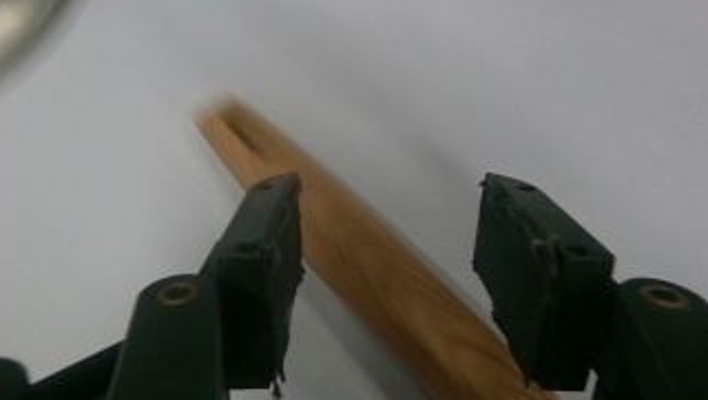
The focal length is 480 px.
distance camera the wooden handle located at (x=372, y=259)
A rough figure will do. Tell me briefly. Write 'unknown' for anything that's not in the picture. The depth of the wooden handle located at (x=372, y=259) is 13cm.
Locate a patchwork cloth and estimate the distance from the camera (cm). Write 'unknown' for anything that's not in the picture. unknown
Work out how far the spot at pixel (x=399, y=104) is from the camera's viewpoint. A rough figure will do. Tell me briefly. In camera coordinates, the spot at pixel (x=399, y=104) has a depth of 16cm.
